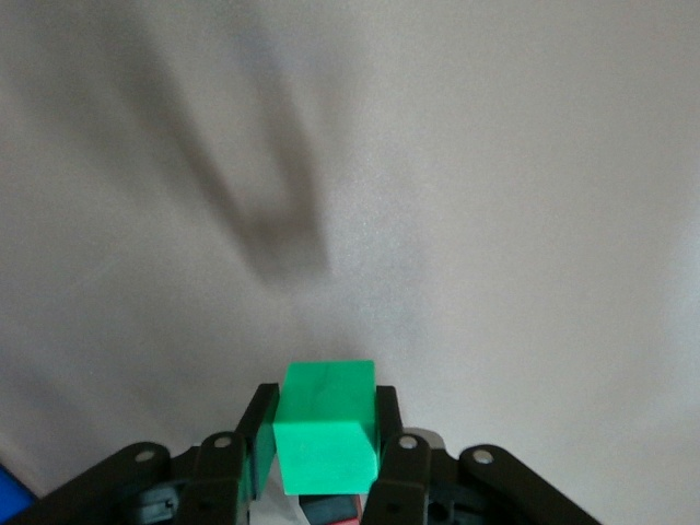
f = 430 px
The width across the bright green cube works out to 3.2cm.
Looking through the camera, the bright green cube is about 12.9cm away.
